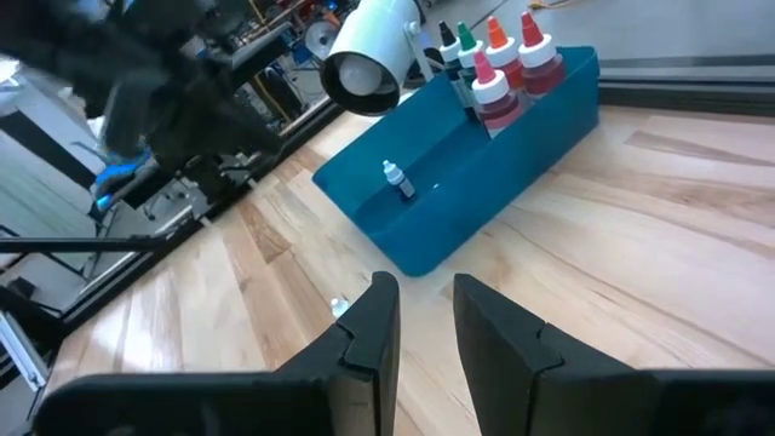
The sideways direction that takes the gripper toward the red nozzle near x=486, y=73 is right.
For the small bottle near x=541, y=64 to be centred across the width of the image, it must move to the left.
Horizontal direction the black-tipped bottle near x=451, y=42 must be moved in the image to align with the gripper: left.
